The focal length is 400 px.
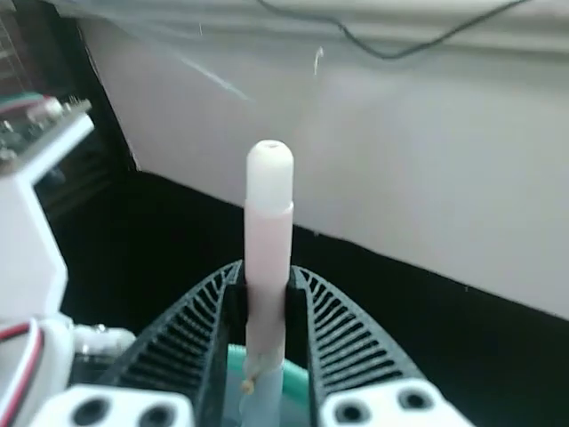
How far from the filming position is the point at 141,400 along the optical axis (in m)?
0.073

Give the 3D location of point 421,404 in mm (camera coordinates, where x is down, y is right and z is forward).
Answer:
(37, 27, 77)

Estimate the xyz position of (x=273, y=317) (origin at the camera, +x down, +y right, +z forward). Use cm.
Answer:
(3.5, -0.3, 13.0)

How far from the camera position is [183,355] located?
0.093 meters

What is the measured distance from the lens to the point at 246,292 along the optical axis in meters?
0.127

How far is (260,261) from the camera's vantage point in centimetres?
12.3

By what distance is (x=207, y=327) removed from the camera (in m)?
0.104

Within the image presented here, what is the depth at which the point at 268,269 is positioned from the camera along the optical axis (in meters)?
0.124

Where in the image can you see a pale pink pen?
[268, 205]

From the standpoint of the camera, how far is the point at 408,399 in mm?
77

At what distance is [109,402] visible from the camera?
7.3 cm
